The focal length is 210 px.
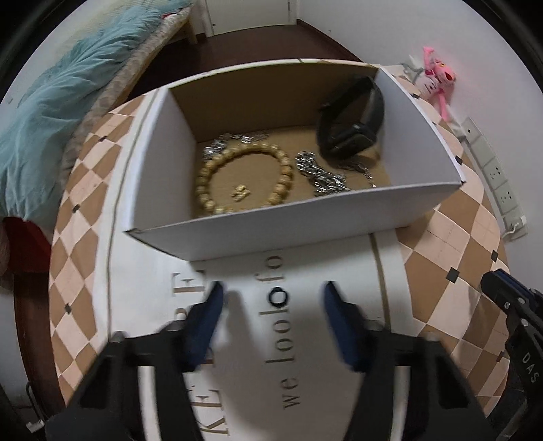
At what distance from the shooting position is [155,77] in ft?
3.570

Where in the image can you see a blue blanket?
[68,112]

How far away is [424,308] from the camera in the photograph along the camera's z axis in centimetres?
12.2

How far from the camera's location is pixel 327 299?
0.339 feet

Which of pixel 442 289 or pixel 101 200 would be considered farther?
pixel 101 200

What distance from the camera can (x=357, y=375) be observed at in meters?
0.111

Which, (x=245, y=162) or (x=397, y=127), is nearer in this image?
(x=397, y=127)

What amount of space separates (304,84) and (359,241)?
132mm

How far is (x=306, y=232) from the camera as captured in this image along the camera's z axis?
4.57 inches

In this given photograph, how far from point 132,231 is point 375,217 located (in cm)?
12.8

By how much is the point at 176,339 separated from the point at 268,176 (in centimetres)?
13.4

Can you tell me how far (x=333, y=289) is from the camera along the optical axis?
102 mm

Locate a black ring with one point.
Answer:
(277, 299)

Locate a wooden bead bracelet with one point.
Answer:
(244, 177)

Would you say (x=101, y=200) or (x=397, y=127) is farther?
(x=101, y=200)

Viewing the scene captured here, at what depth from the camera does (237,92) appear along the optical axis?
13.9 cm

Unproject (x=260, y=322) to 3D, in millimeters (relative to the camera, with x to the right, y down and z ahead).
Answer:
(-8, 61, 129)

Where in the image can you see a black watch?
(353, 119)

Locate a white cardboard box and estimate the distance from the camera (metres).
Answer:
(272,224), 0.094 metres

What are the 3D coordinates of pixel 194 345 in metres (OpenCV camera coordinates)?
(-0.029, 0.043, 0.066)

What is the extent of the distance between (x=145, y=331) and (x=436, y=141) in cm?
24.6

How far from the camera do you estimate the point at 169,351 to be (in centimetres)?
5.8
